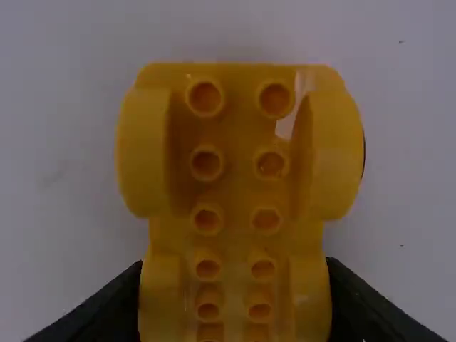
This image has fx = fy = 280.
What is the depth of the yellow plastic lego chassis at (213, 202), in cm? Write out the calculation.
Physical size ≈ 5.3 cm
Edges: (125, 202), (353, 202)
Size in the image = 353 − 125 = 228 px
Distance = focal length × physical size ÷ size in the image = 280 × 5.3 ÷ 228 = 6.5 cm
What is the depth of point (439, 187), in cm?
10.5
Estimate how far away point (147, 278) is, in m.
0.07
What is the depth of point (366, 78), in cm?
9.3
